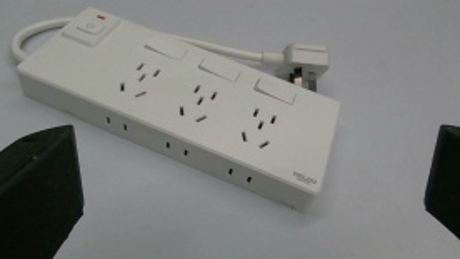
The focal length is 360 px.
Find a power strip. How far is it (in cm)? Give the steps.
Pixel: (214, 114)
Edges: (41, 45), (328, 159)
Apparent span = sqrt((328 - 41)^2 + (159 - 45)^2) = 309 px
True span: about 21.2 cm
Distance = focal length * true span / apparent span = 360 * 21.2 / 309 = 24.7 cm
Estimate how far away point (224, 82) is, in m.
0.26
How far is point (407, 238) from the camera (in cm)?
23.3
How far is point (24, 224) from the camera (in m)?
0.07
